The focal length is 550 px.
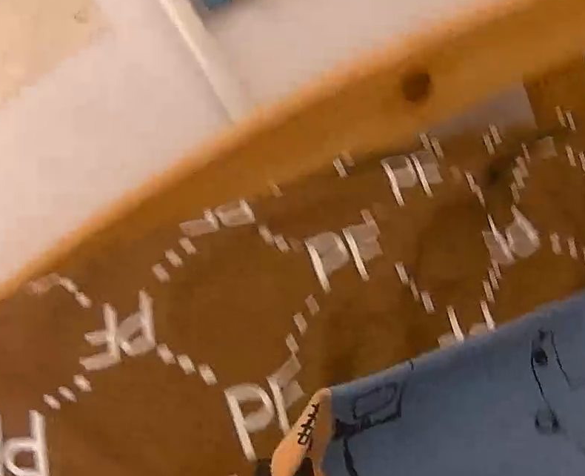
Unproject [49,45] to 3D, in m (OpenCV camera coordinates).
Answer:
(-0.153, -0.130, 0.318)

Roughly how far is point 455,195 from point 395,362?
0.10 metres

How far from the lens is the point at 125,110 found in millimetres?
345

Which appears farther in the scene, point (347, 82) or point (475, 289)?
point (347, 82)

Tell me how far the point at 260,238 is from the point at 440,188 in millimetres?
95

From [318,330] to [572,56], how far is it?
0.887ft

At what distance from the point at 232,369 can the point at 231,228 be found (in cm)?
7.2

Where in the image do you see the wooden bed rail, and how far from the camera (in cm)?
(422, 76), 31.3 cm

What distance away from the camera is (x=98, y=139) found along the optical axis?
0.35 m

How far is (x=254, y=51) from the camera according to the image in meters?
0.35

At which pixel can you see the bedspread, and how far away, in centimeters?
[155, 358], 20.5 centimeters

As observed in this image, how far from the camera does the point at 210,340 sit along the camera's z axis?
0.688 ft

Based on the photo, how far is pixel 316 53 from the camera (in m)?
0.36

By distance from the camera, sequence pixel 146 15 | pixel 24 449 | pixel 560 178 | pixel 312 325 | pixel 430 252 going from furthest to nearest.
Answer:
pixel 146 15 → pixel 560 178 → pixel 430 252 → pixel 312 325 → pixel 24 449

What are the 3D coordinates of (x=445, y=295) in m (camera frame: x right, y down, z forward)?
(0.066, 0.023, 0.230)

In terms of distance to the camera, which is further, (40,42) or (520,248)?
(40,42)

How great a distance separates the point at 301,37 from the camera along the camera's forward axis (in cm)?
35.5

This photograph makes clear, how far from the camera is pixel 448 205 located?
26.1 centimetres

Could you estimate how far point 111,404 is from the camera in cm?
18.9
